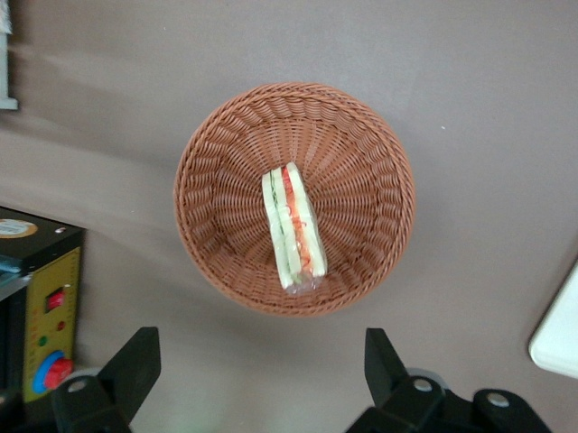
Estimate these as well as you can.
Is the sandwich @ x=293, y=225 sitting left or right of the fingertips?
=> To line up with the sandwich @ x=293, y=225, the gripper must shift right.
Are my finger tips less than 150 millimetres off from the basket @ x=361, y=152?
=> No.
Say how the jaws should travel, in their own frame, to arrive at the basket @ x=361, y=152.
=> The fingertips will meet the basket @ x=361, y=152 after a gripper-frame move of 103 millimetres to the right, 91 millimetres up and 301 millimetres forward.
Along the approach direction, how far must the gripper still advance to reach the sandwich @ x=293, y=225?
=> Counting only the direction the gripper points, the sandwich @ x=293, y=225 is ahead of the jaw tips by 235 millimetres.
